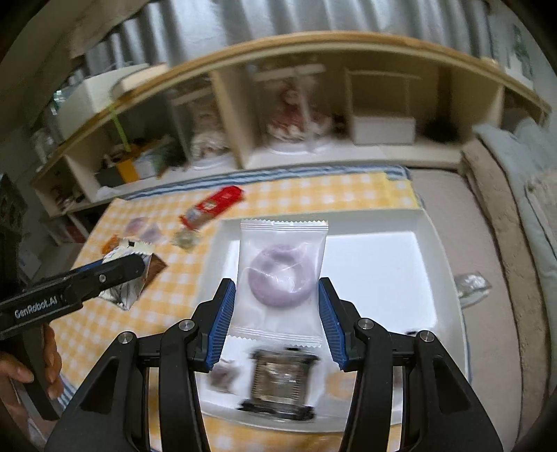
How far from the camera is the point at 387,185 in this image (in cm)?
34.7

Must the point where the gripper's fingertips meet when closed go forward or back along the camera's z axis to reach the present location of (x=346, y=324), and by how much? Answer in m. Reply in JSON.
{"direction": "back", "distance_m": 0.054}

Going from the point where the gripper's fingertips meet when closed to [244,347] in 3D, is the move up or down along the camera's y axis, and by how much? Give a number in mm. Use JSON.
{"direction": "down", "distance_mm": 110}

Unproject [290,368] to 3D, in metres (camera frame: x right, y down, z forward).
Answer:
(0.017, 0.141, 0.182)

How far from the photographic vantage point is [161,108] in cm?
62.3

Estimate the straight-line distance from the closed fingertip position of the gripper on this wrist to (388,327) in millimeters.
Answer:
179

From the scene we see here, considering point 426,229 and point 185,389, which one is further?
point 426,229

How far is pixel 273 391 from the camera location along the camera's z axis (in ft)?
0.552

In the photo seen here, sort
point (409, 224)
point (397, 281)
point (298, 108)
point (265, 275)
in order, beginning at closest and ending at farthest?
point (265, 275), point (397, 281), point (409, 224), point (298, 108)

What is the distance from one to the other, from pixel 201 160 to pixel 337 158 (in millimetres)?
358

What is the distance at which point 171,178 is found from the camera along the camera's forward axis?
551mm

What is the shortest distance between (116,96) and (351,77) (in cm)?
58.7

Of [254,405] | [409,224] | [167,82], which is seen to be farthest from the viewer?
[167,82]

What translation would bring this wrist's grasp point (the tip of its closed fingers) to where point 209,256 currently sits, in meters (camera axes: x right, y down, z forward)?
(-0.089, 0.002, 0.152)

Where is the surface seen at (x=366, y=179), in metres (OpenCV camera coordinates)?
(0.171, -0.091, 0.363)

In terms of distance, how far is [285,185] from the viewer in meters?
0.400

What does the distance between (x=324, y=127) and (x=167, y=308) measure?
51.0 centimetres

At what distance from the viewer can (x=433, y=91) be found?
432 millimetres

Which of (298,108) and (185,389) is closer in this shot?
(185,389)

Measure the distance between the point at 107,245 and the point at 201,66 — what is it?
0.419 meters

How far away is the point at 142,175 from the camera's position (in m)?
0.606

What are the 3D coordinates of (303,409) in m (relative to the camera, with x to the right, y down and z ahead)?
(0.029, 0.184, 0.159)

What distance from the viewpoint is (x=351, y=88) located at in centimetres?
42.3

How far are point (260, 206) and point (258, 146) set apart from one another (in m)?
0.244

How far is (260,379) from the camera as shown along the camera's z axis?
179 mm

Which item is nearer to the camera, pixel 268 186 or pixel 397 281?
pixel 397 281

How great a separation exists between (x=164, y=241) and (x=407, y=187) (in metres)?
0.477
